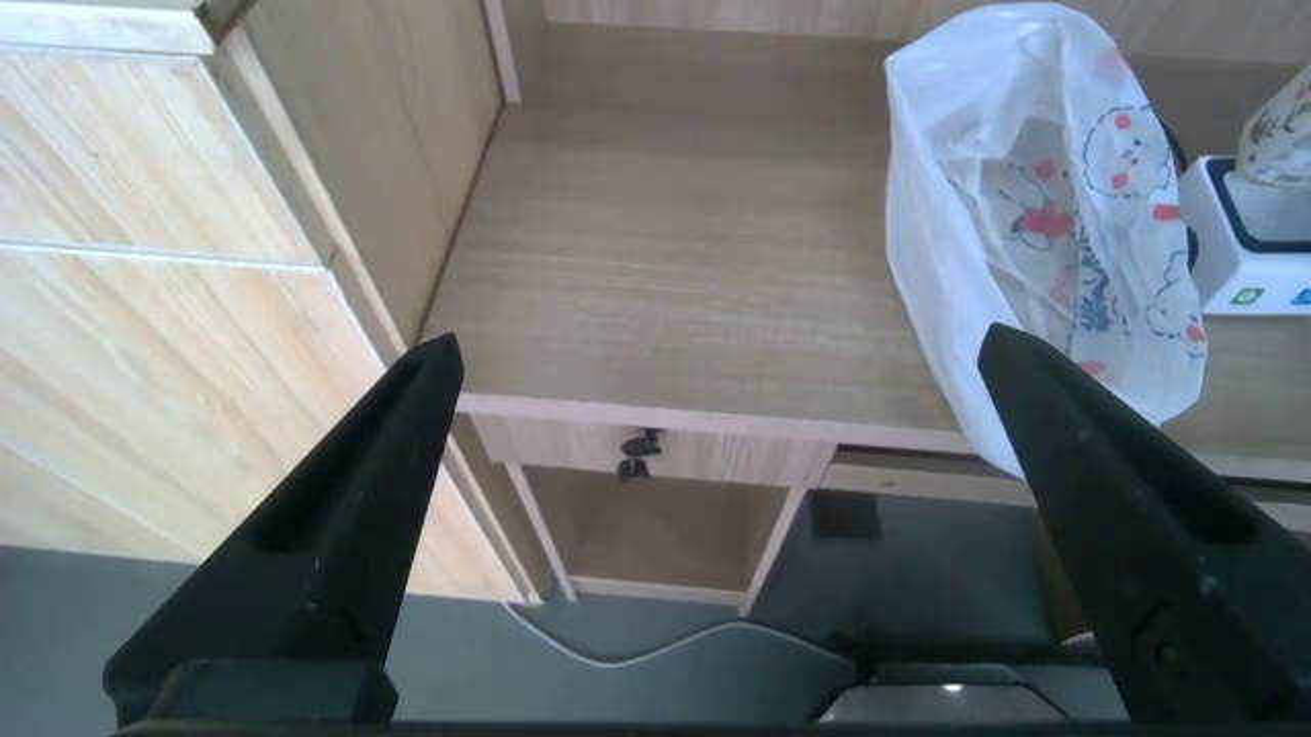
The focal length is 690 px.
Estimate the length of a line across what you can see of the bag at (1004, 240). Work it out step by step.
Physical size: about 20.2 cm
Edges: (896, 281), (1178, 175)
Apparent size = sqrt((1178 - 896)^2 + (281 - 175)^2) = 301 px
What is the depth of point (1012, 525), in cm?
114.7
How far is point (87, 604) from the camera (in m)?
1.110
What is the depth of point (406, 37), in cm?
43.7
